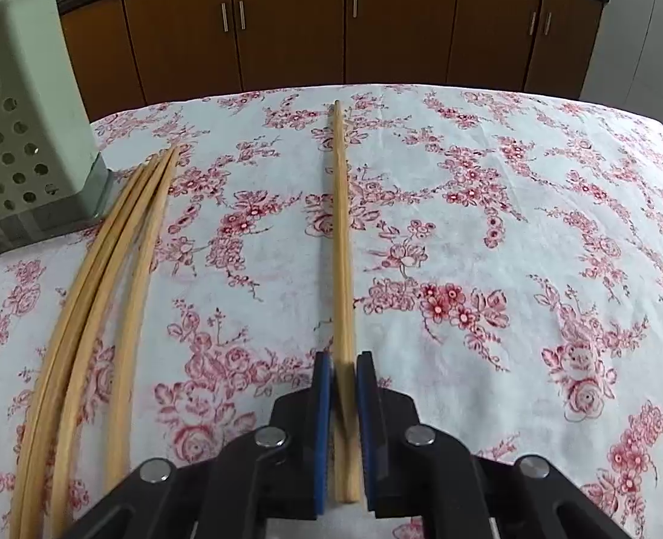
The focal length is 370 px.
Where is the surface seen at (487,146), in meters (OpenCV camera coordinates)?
(0.109, -0.087, 0.236)

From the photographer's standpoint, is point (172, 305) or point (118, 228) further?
point (118, 228)

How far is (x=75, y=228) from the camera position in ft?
0.592

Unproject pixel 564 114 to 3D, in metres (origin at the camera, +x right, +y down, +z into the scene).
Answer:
(0.231, -0.157, 0.295)

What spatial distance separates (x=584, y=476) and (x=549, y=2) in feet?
5.412

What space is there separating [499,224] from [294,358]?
0.125 m

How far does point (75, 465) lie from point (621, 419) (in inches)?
8.36

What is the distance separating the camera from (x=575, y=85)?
4.296 feet

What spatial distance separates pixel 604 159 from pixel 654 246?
0.107 metres

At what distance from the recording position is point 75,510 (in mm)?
87

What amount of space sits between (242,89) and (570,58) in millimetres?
1404

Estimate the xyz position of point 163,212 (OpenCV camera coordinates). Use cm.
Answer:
(-9.2, -3.1, 18.8)

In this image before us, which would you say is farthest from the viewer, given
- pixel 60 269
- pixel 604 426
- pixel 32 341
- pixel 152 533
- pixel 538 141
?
pixel 538 141

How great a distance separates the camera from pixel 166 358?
0.431 feet

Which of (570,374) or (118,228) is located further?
(118,228)

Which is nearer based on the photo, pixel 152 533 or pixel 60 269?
pixel 152 533

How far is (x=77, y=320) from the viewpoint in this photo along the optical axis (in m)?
0.136

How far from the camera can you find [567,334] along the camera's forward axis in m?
0.135

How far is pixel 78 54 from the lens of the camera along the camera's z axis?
92.6 centimetres

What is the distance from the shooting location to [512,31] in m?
1.116

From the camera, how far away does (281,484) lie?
6.6 cm

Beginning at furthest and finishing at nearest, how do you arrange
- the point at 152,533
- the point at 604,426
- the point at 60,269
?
the point at 60,269 → the point at 604,426 → the point at 152,533
